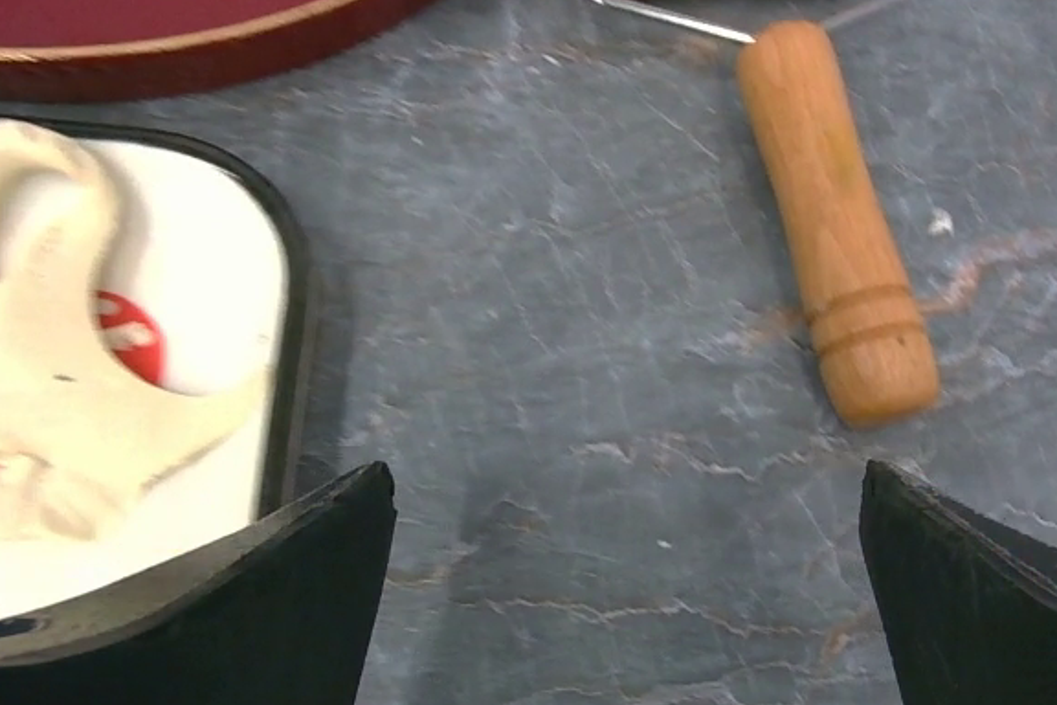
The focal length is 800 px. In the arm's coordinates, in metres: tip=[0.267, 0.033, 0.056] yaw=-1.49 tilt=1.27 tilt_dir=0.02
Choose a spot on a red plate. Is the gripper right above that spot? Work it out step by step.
Red plate: pixel (77, 24)
Going straight down, the gripper lands at: (589, 534)
Error right in the image ≈ -0.144 m
Error up in the image ≈ 0.132 m
Image right, in the arm's axes = (cos(yaw), sin(yaw)) = (cos(-1.49), sin(-1.49)) = (0.081, -0.997)
Image up, in the arm's axes = (-sin(yaw), cos(yaw)) = (0.997, 0.081)
Move = error right × image right + error up × image up = -0.144 × (0.081, -0.997) + 0.132 × (0.997, 0.081) = (0.120, 0.154) m
New position = tip + move = (0.267, 0.033) + (0.120, 0.154) = (0.387, 0.187) m
Distance to move = √(0.120² + 0.154²) = 0.195 m
Lined up (within 0.02 m)? 0.195 ≥ 0.02, so no
